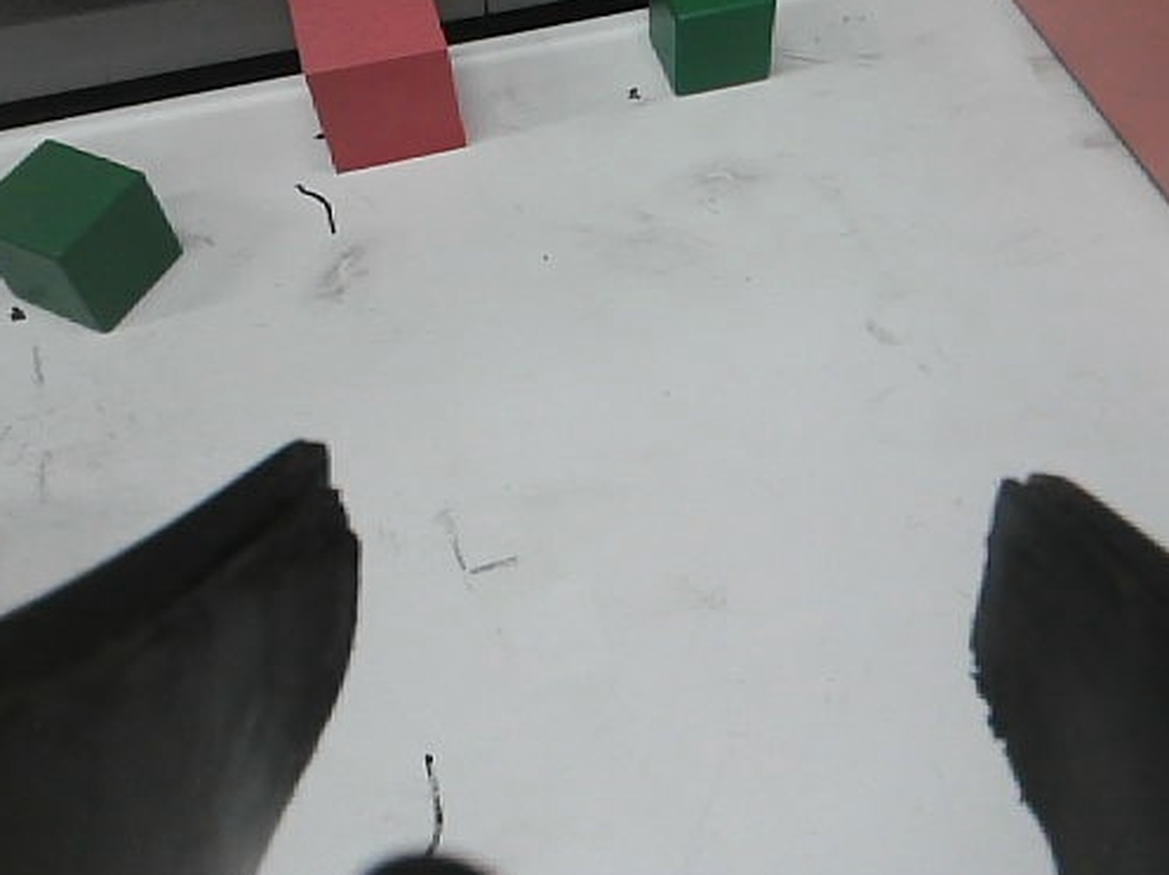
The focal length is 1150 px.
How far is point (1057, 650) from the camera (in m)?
0.096
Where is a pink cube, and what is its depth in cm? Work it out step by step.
Pixel: (372, 45)
Endpoints: (308, 79), (447, 52)
Apparent size = √((447 - 308)² + (79 - 52)²) = 142 px
Actual size ≈ 5.6 cm
Distance from the camera = focal length × actual size / apparent size = 1150 × 5.6 / 142 = 45.4 cm
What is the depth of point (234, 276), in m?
0.477
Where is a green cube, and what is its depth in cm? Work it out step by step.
Pixel: (74, 231)
Endpoints: (18, 292), (137, 172)
Apparent size = √((137 - 18)² + (292 - 172)²) = 169 px
Actual size ≈ 6.9 cm
Distance from the camera = focal length × actual size / apparent size = 1150 × 6.9 / 169 = 47.0 cm
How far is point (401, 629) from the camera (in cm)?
38.5
